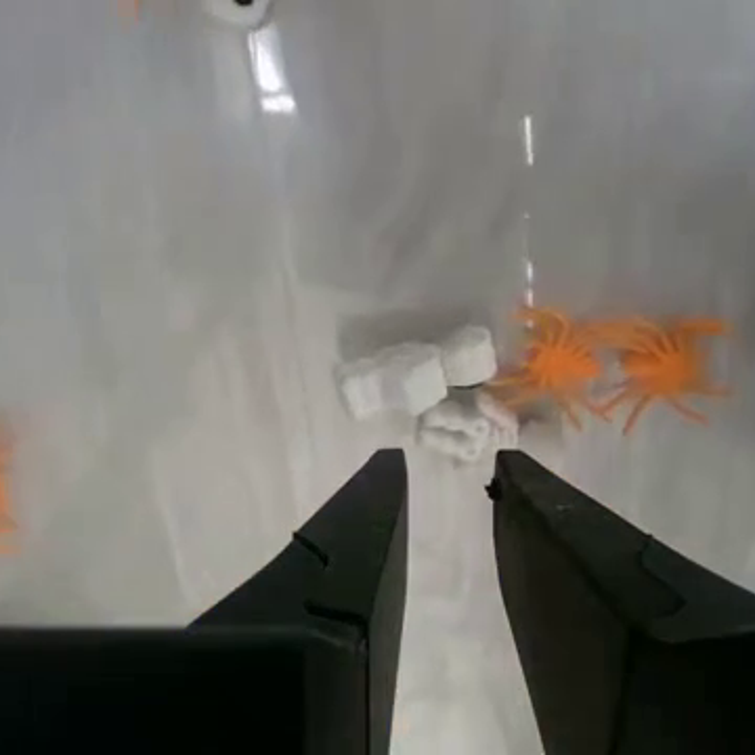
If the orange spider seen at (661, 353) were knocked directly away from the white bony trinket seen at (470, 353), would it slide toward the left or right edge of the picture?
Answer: Right
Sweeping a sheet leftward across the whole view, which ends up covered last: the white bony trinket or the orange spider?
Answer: The white bony trinket
